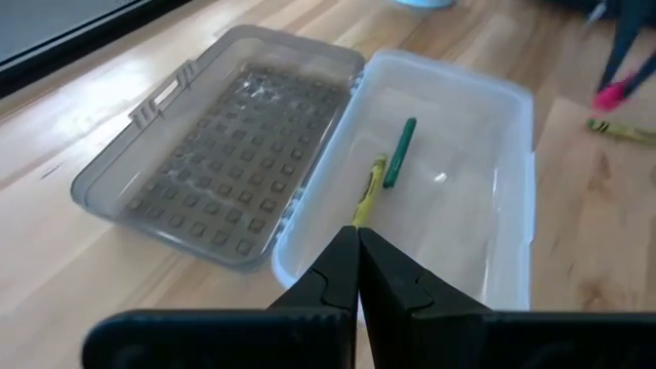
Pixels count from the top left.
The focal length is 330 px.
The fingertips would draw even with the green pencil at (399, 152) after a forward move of 15.7 cm.
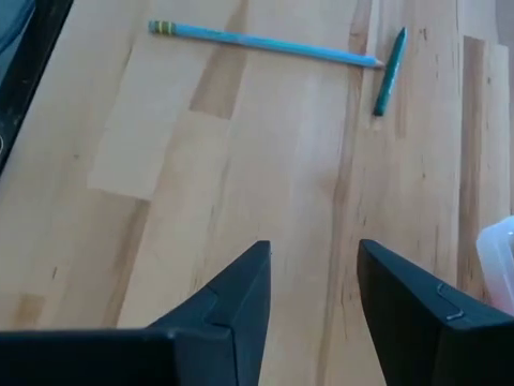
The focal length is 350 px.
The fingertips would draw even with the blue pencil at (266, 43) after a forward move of 19.6 cm.
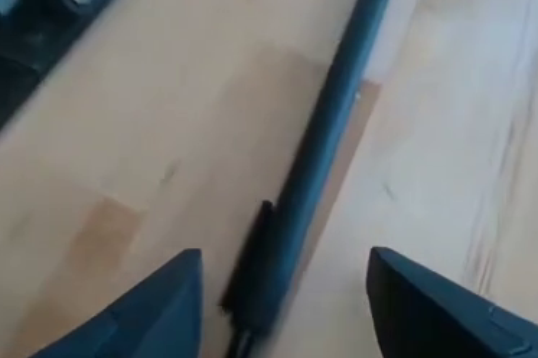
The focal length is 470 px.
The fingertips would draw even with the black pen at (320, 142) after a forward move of 3.2 cm.
